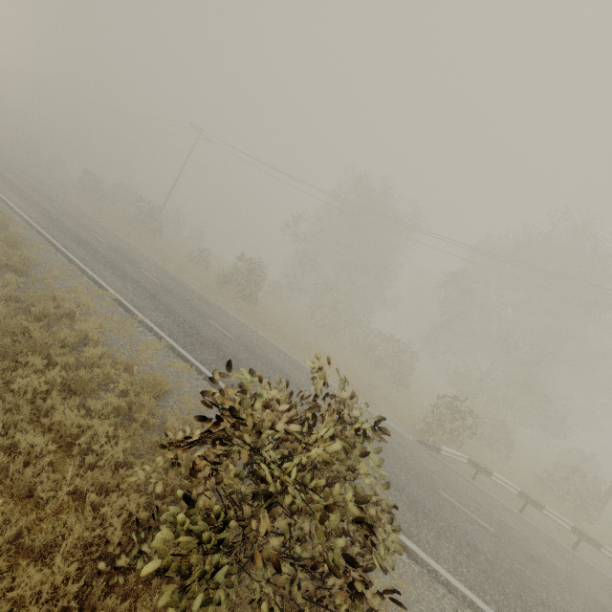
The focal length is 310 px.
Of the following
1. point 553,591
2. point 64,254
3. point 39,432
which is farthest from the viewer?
point 64,254

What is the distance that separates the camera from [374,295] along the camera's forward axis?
106 ft

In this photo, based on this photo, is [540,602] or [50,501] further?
[540,602]

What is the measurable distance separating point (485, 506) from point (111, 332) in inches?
559

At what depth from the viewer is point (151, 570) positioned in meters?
2.81

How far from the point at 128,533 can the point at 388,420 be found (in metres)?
13.1

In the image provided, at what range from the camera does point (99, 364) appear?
751 centimetres

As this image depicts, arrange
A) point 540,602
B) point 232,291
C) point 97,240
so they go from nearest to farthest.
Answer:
point 540,602 < point 97,240 < point 232,291

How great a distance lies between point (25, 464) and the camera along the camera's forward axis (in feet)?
15.5

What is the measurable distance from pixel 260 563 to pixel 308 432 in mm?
1732

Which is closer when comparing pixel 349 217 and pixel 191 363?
pixel 191 363

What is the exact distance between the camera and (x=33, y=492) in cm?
457

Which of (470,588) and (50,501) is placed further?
(470,588)

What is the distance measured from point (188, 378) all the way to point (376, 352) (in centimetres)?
1723

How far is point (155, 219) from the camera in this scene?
30938 mm

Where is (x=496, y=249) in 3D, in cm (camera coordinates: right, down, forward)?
(1667, -497, 2673)

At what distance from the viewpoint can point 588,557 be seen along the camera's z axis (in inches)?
473

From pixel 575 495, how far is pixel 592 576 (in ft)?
20.7

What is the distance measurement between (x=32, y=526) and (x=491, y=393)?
26.1 metres

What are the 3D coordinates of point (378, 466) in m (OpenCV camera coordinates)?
(1.00, 2.21, 4.22)

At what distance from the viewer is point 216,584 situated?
3.30 m

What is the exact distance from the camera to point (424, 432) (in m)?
14.7
